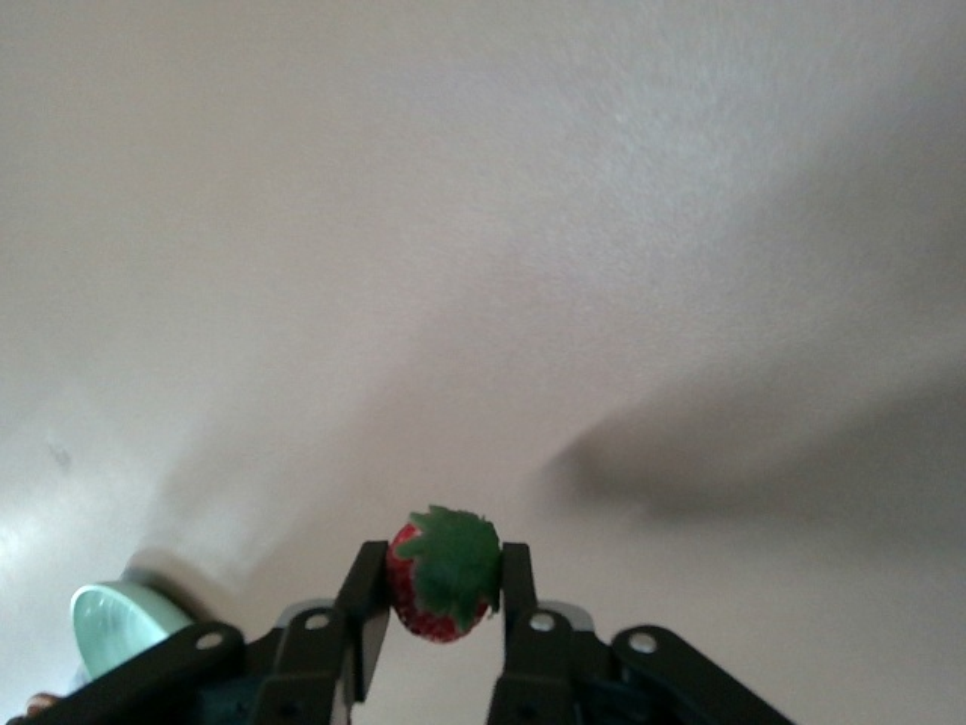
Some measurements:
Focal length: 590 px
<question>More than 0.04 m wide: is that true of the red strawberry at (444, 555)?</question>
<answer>nope</answer>
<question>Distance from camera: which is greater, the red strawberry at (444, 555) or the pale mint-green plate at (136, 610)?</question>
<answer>The pale mint-green plate, I'd say.</answer>
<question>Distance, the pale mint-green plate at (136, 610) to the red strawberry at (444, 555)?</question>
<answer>Around 13.5 in, point to point.</answer>
